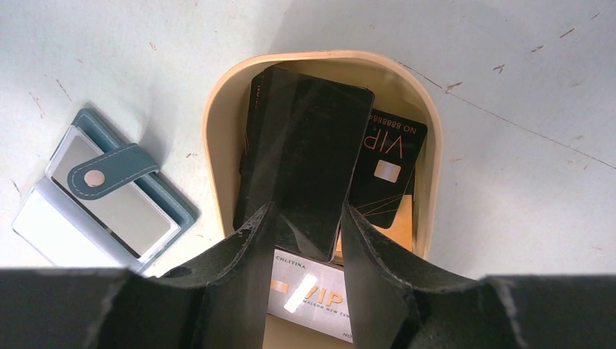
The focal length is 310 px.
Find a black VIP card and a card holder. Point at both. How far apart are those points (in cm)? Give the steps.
Black VIP card: pixel (388, 167), depth ≈ 14.5 cm
Card holder: pixel (116, 171), depth ≈ 18.1 cm
Offset across the image ≈ 14.9 cm
Depth offset = 18.1 − 14.5 = 3.6 cm
Distance = √(offset across the image² + depth offset²) = √(14.9² + 3.6²) = 15.3 cm
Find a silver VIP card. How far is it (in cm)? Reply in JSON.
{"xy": [312, 294], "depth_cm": 18.9}
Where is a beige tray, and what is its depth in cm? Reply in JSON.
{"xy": [211, 131], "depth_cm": 13.7}
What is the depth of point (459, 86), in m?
0.147
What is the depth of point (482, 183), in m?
0.162
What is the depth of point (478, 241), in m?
0.175
